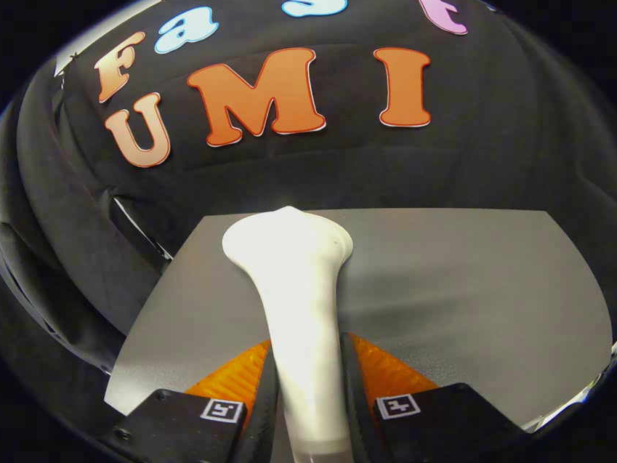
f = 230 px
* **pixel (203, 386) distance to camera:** 0.075 m.
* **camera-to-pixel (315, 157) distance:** 0.682 m.
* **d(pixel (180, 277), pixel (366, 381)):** 0.223 m.
